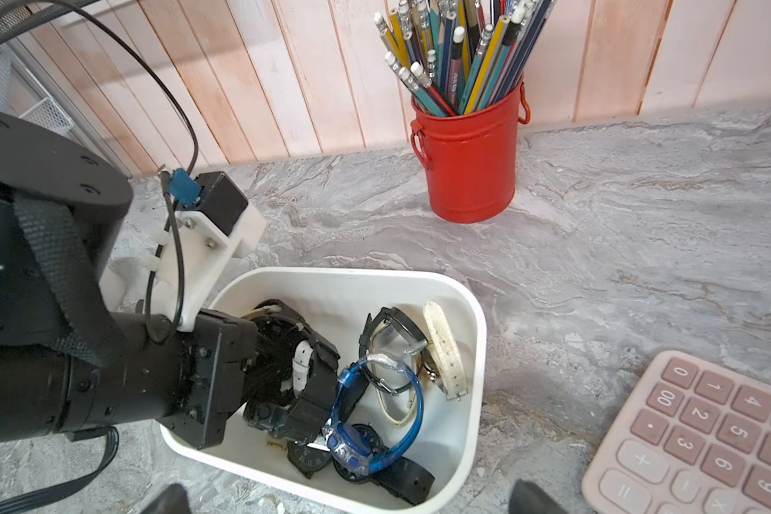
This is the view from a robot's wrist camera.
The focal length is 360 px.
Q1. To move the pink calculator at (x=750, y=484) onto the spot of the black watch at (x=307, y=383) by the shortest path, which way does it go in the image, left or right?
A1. left

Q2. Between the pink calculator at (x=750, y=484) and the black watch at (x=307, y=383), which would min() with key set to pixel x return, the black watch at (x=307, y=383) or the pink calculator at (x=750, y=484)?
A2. the black watch

